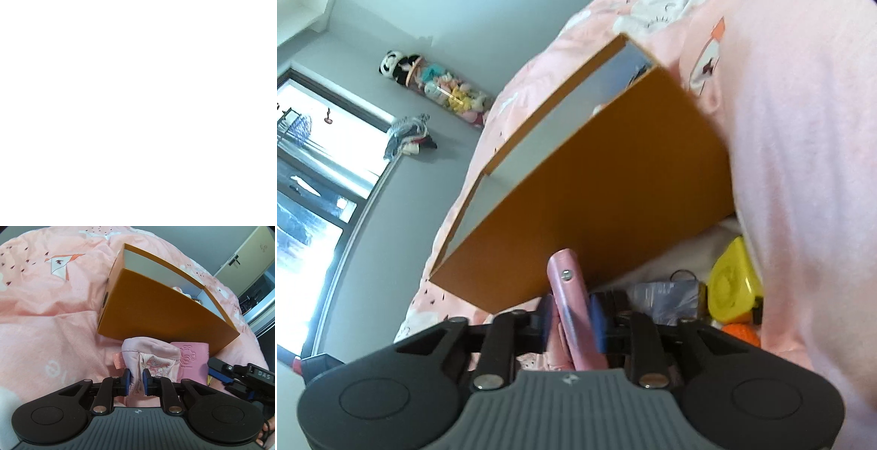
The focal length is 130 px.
What's the depth to the pink pouch near (151, 358)? A rough figure will do.
16 centimeters
How far is the pink blanket near (51, 322) from me, looking through this camera? A rough figure will do.
13 centimeters
Judging from the image, how far is the pink pouch near (151, 358) from the pink blanket near (51, 322)? A rough figure will do.
13 centimeters
quick q: the spot at (174, 420) farther from cam than the orange box near (160, 317)? Yes or no?
No
Distance between the spot at (161, 356) and the orange box near (160, 317) please
A rough figure will do.
6 centimeters
